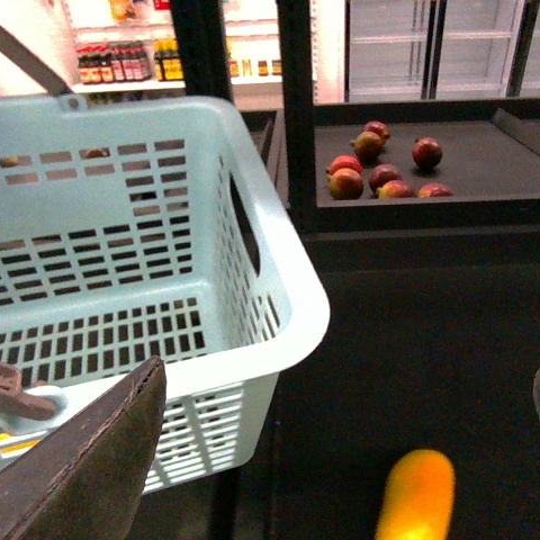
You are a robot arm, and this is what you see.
### how much sideways and how much vertical for the gripper to target the long mango @ (415, 502)
8 cm to the right, 30 cm down.

### how far sideways is the basket @ (289, 282) from the tool tip
2 cm to the left.

### Along the tool's pointing axis, how far past the tip is the long mango @ (415, 502)?
16 cm.

